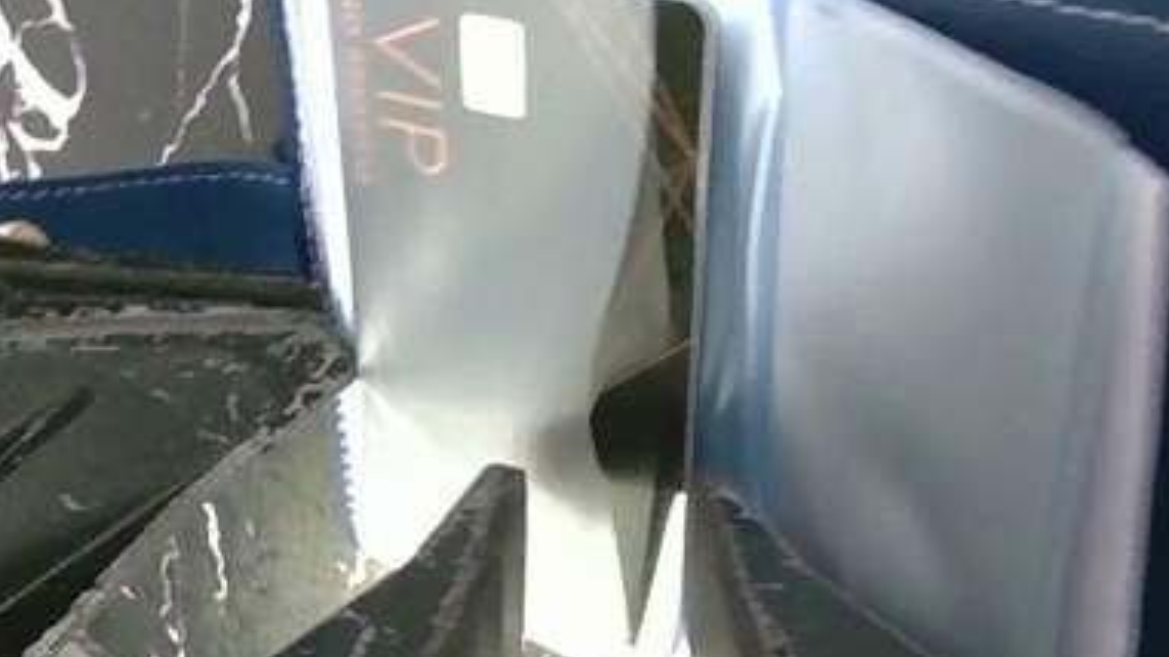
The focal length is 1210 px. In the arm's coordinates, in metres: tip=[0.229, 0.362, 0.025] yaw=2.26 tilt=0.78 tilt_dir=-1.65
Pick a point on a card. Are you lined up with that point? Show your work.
Card: at (513, 151)
Where the gripper would land if it went straight down: (610, 503)
Gap right in the image ≈ -0.011 m
Gap up in the image ≈ 0.043 m
Image right, in the arm's axes = (cos(yaw), sin(yaw)) = (cos(2.26), sin(2.26)) = (-0.636, 0.772)
Image up, in the arm's axes = (-sin(yaw), cos(yaw)) = (-0.772, -0.636)
Move = gap right × image right + gap up × image up = -0.011 × (-0.636, 0.772) + 0.043 × (-0.772, -0.636) = (-0.026, -0.036) m
Goal = tip + move = (0.229, 0.362) + (-0.026, -0.036) = (0.203, 0.326) m
Length of the move = √((-0.026)² + (-0.036)²) = 0.044 m
Lined up (within 0.02 m)? 0.044 ≥ 0.02, so no
